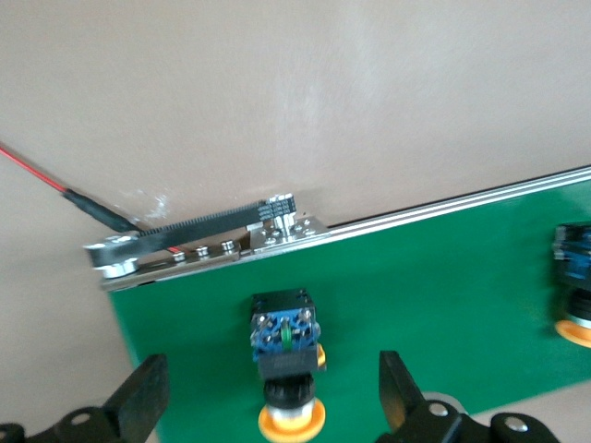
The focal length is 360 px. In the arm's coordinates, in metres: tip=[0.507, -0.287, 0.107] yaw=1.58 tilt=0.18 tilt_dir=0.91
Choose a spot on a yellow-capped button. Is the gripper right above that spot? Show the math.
Yellow-capped button: pixel (288, 357)
Where the gripper would land: (272, 335)
Offset right in the picture ≈ 0.008 m
Offset up in the picture ≈ -0.010 m
Picture right, in the arm's axes = (cos(yaw), sin(yaw)) = (cos(1.58), sin(1.58)) = (-0.009, 1.000)
Picture up, in the arm's axes = (-sin(yaw), cos(yaw)) = (-1.000, -0.009)
Move = offset right * picture right + offset up * picture up = 0.008 * (-0.009, 1.000) + (-0.010) * (-1.000, -0.009) = (0.010, 0.008) m
Goal = tip + move = (0.507, -0.287) + (0.010, 0.008) = (0.517, -0.279) m
Distance to move = sqrt(0.010^2 + 0.008^2) = 0.013 m
Lined up (within 0.02 m)? 0.013 < 0.02, so yes
